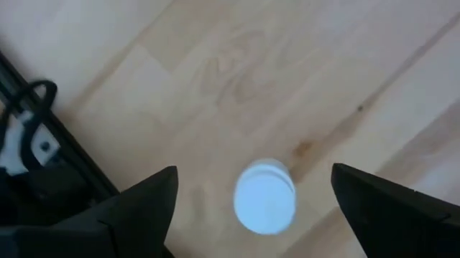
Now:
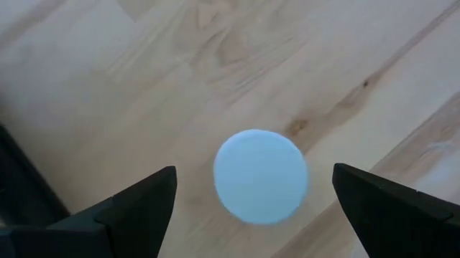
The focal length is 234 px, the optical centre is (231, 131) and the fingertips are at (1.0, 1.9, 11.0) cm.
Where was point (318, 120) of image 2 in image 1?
[320, 141]
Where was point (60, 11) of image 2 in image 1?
[120, 71]
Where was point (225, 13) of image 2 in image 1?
[239, 60]
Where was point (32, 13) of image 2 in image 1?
[102, 73]
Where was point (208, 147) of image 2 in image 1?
[231, 171]
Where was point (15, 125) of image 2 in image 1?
[98, 157]
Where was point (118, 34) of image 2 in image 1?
[161, 85]
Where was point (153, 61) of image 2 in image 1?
[187, 103]
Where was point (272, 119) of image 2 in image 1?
[282, 144]
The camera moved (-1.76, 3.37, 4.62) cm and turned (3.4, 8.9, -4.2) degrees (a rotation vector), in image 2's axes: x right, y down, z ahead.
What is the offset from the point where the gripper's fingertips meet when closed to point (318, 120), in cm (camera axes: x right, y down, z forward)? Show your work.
Same point in image 1: (320, 141)
Lens distortion: small
Without the rotation = (320, 141) rotated by (-3.4, -8.9, 4.2) degrees = (279, 159)
Shift in x = 279 - 318 = -39 px
Pixels from centre = 279 - 231 = 48 px
Depth = (focal length × move right - pixels from centre × move ahead) / shift = (234 × (-1.76) - 48 × 4.62) / (-39) = (-411.84 - 221.76) / (-39) = -633.6 / (-39) = 16.2 cm
Right of the camera = (x - centre x) × depth / focal length = (318 - 231) × 16.2 / 234 = 6.0 cm
Down from the camera = (y - centre y) × depth / focal length = (120 - 131) × 16.2 / 234 = -0.8 cm
Offset = (right, down, depth) - fingertips = (6.0, -0.8, 16.2) - (1.0, 1.9, 11.0) = (5.0, -2.7, 5.2) cm
Between the fingers? no
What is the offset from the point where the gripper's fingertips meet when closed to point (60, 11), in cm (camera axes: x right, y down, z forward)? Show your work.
Same point in image 1: (120, 71)
Lens distortion: small
Without the rotation = (120, 71) rotated by (-3.4, -8.9, 4.2) degrees = (78, 71)
Shift in y = 71 - 11 = 60 px
Pixels from centre = 71 - 131 = -60 px
Depth = (focal length × move down - pixels from centre × move ahead) / shift = (234 × 3.37 - (-60) × 4.62) / 60 = (788.58 - (-277.2)) / 60 = 1065.78 / 60 = 17.8 cm
Right of the camera ≈ -13.2 cm
Down from the camera ≈ -9.3 cm
Offset = (right, down, depth) - fingertips = (-13.2, -9.3, 17.8) - (1.0, 1.9, 11.0) = (-14.2, -11.2, 6.8) cm
Between the fingers? no
